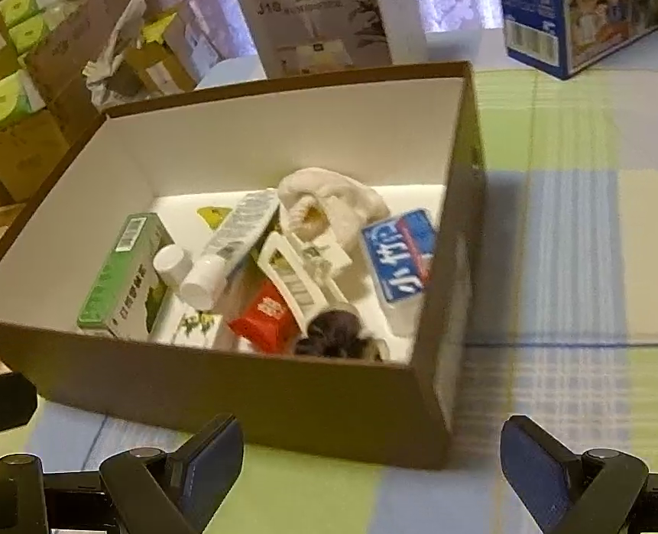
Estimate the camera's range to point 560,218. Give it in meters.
Approx. 0.38 meters

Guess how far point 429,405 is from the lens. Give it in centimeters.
Approx. 23 centimeters

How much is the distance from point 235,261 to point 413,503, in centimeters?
Approx. 20 centimeters

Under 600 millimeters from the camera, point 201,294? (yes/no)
Yes

